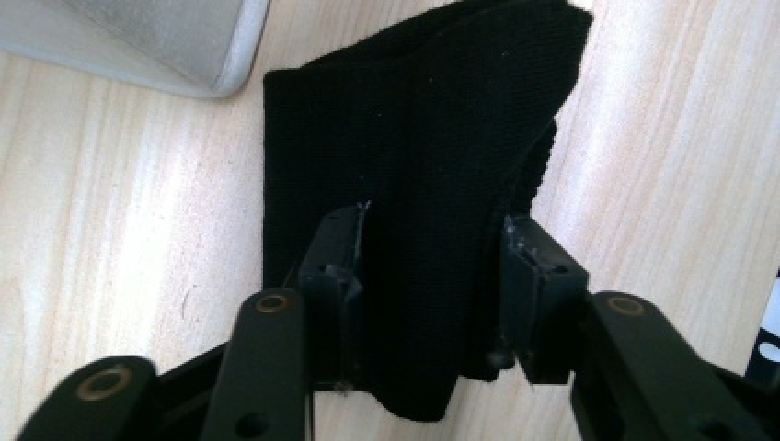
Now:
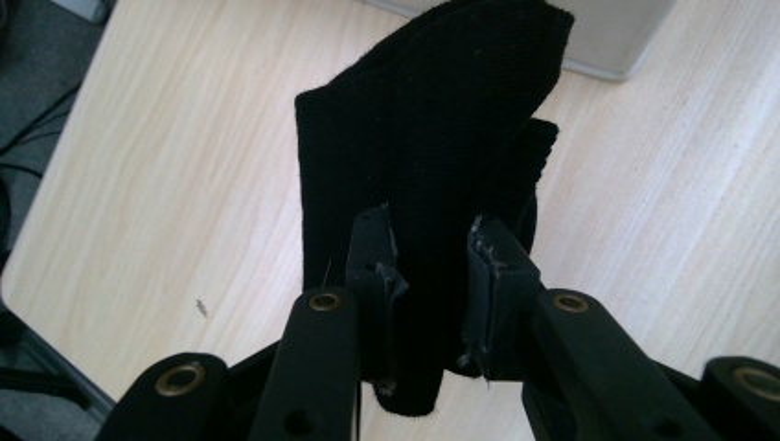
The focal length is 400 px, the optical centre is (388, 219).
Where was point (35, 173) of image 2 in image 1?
out of view
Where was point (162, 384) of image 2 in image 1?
on the gripper
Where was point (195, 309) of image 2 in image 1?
out of view
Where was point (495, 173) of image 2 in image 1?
on the gripper
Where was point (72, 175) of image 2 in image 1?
out of view
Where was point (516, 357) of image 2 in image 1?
on the gripper
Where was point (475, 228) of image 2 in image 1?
on the gripper
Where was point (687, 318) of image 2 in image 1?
out of view
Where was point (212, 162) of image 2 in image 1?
out of view
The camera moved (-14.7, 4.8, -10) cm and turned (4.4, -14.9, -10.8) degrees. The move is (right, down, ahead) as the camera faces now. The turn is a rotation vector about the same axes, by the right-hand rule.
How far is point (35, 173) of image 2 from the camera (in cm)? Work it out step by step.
In image 1: out of view, so can't triangulate
Depth: about 134.6 cm
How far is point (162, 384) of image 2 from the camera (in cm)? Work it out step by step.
In image 1: it moves with the camera, so can't triangulate
Depth: about 5.8 cm
